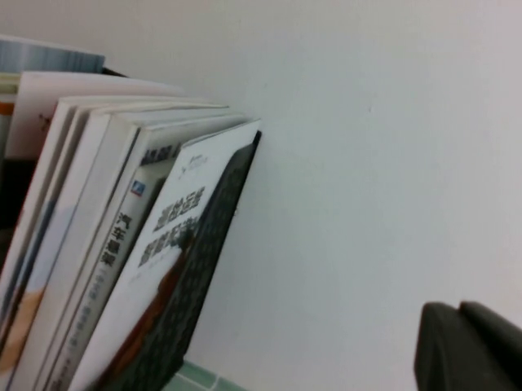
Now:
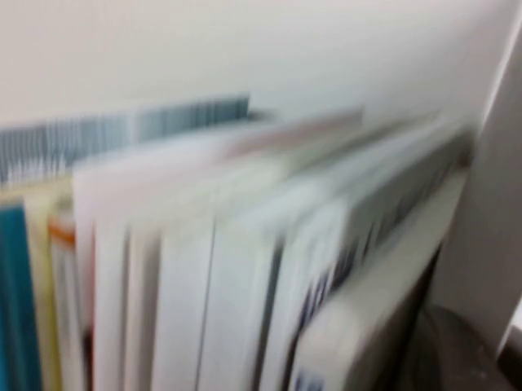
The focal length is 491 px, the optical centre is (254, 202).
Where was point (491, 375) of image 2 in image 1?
on the gripper
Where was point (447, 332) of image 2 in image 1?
on the gripper
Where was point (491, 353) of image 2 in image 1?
on the gripper
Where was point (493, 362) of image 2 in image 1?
on the gripper
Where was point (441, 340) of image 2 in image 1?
on the gripper
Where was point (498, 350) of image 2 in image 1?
on the gripper
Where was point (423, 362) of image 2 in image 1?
on the gripper
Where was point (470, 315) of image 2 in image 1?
on the gripper
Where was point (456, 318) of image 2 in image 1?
on the gripper
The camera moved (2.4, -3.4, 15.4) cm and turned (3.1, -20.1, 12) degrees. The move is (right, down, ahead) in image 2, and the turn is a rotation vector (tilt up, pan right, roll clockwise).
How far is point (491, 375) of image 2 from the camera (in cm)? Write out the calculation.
In image 1: it moves with the camera, so can't triangulate
Depth by eye ≈ 8.2 cm
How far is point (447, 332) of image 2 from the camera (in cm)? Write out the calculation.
In image 1: it moves with the camera, so can't triangulate
Depth by eye ≈ 9.7 cm
